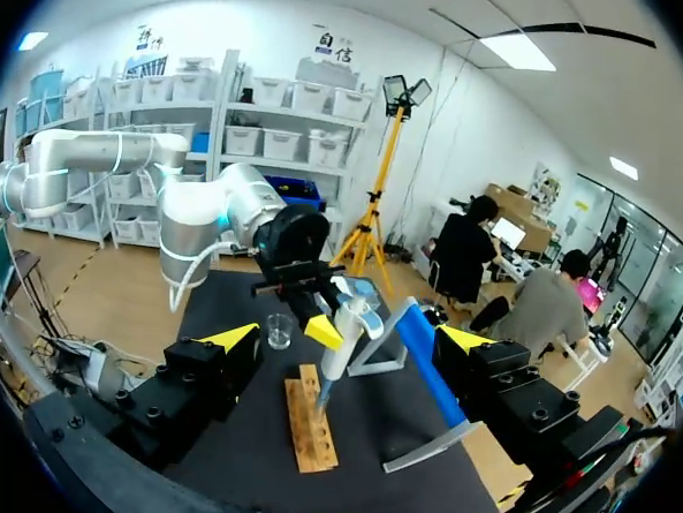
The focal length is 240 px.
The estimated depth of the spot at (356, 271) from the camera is 233.3 cm.
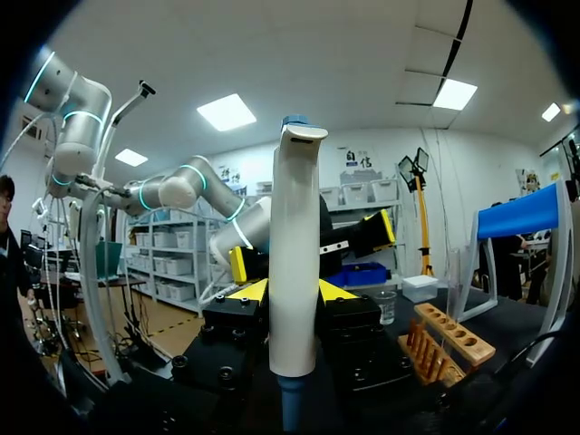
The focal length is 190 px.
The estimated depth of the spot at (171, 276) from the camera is 237.8 cm.
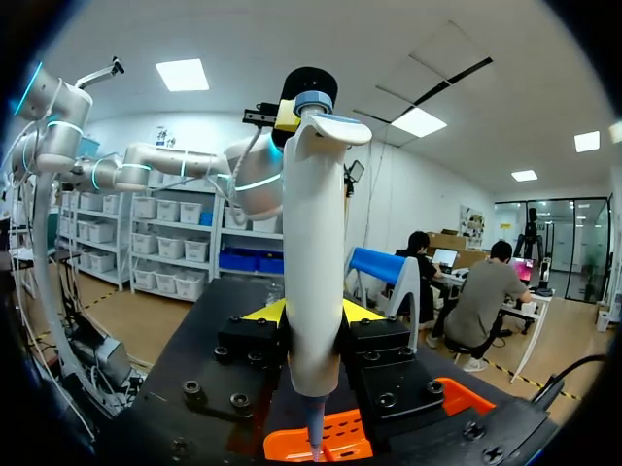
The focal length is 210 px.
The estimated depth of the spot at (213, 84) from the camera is 180.5 cm.
